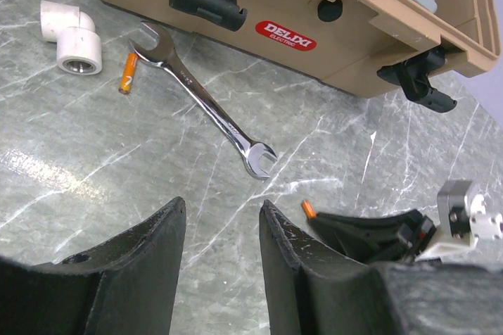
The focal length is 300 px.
The remaining forward travel before the fingers are even with the wrench near (160, 57) is 8.7in.
The straight-line distance between the gripper tips and the white pipe elbow near (67, 24) is 9.3in.
The left/right gap between the gripper fingers and the wrench near (160, 57) measures 3.1in left.
